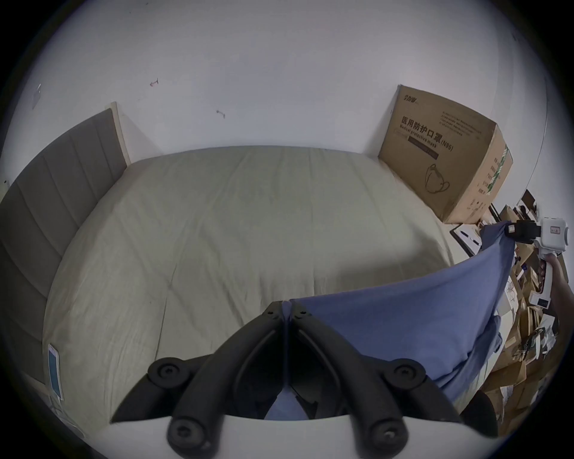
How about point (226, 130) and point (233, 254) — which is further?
point (226, 130)

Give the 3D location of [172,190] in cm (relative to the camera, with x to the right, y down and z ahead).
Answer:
(-37.5, -12.9, 46.1)

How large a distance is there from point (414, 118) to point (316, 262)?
0.891 meters

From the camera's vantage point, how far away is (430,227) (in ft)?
1.564

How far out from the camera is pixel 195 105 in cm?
57.2

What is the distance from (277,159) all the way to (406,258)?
58.4cm

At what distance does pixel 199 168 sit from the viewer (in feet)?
1.858

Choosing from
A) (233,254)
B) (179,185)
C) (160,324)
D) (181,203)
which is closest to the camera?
(160,324)

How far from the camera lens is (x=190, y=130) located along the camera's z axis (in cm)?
65.7

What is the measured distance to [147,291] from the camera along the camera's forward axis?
242 millimetres

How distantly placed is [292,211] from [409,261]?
33.5 centimetres

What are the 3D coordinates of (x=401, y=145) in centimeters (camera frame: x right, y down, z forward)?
(62.1, -46.5, 71.3)

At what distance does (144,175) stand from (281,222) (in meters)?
0.640

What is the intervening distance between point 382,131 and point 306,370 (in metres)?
1.136

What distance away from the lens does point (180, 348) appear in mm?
191

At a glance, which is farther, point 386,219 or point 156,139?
point 156,139

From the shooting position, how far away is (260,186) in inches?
19.89

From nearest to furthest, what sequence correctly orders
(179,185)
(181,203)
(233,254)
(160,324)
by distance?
(160,324) < (233,254) < (181,203) < (179,185)

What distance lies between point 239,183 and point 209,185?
0.321 feet

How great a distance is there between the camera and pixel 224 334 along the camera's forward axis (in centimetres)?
22.4

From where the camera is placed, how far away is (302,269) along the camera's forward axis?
32.4 centimetres

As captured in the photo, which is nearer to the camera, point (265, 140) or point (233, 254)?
point (233, 254)

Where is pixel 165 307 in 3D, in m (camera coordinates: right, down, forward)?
(-0.219, 0.138, 0.232)
